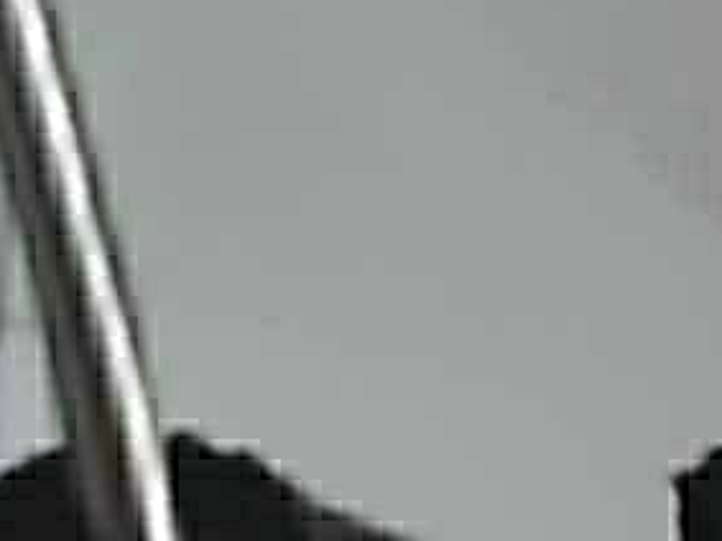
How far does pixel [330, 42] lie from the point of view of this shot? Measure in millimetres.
1025 mm.
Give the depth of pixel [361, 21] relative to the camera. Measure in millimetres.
1019 mm.
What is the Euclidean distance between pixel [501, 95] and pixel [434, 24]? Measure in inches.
2.4 in.
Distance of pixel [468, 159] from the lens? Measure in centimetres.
105.7 cm.
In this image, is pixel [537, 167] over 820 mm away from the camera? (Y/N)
Y.
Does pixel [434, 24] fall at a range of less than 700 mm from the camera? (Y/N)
N.
